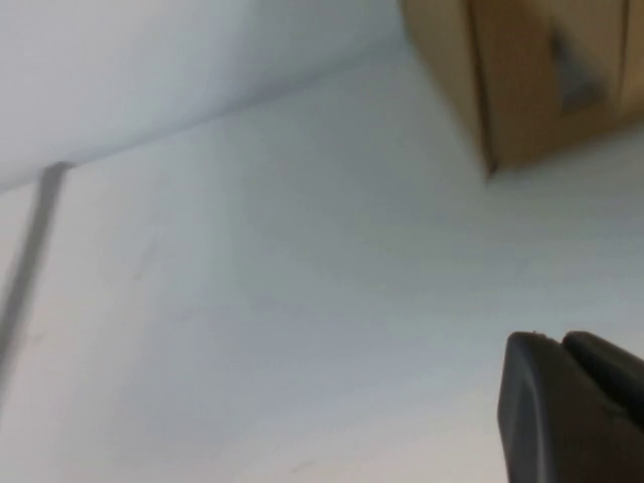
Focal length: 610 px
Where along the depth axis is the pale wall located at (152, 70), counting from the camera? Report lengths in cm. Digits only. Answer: 52.0
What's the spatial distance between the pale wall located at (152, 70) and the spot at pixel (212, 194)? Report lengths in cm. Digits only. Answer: 12.5
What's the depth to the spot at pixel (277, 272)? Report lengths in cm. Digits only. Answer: 39.2
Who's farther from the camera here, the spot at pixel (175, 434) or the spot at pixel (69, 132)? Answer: spot at pixel (69, 132)
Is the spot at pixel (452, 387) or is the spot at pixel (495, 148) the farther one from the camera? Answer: spot at pixel (495, 148)
